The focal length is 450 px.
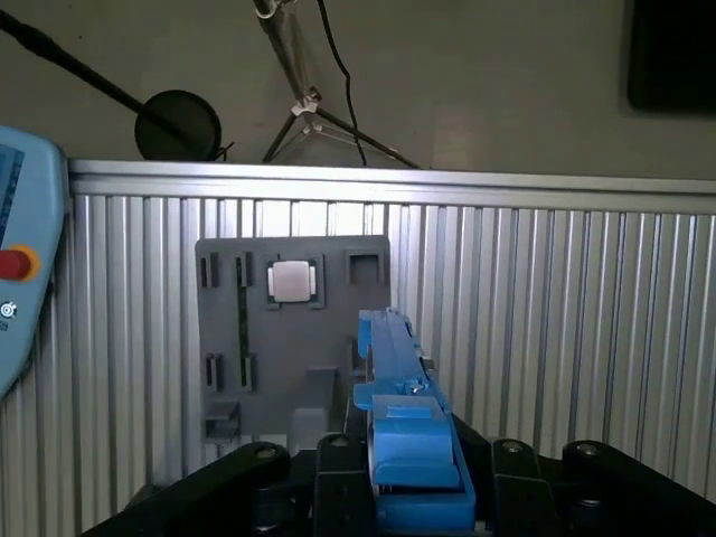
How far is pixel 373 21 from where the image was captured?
1264 millimetres

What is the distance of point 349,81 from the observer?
1.217 metres

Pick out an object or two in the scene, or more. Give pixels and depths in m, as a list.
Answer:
- grey fixture plate [337, 324]: 0.473 m
- small silver chip [293, 281]: 0.460 m
- disk [392, 370]: 0.160 m

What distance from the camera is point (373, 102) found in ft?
4.147

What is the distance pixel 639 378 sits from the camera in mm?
495

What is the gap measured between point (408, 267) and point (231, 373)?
222 millimetres

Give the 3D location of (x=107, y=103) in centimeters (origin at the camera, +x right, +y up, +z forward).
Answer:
(-71.0, 48.7, 124.6)

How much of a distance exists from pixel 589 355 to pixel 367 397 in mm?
440

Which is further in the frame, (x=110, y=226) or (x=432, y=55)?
(x=432, y=55)

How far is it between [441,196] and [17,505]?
0.571 metres

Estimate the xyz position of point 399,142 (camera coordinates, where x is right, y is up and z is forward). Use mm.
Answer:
(121, 379, 1269)

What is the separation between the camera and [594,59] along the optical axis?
1.286 metres

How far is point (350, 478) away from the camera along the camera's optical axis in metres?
0.101

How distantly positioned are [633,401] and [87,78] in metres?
1.043

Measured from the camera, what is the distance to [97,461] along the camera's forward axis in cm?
47.7

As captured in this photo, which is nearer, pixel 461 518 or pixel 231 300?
pixel 461 518

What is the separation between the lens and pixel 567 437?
0.495 metres

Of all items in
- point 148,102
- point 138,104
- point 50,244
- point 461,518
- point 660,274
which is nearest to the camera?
point 461,518
